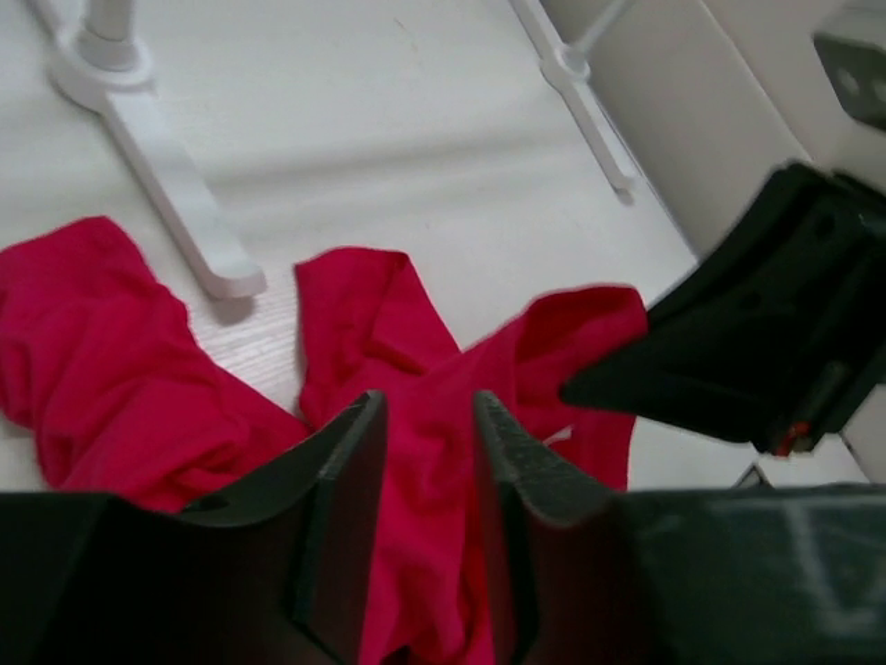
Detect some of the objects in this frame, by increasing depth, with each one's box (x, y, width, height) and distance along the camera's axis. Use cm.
white metal stand: [30, 0, 236, 298]; 33.5 cm
white metal stand: [511, 0, 126, 191]; 65.5 cm

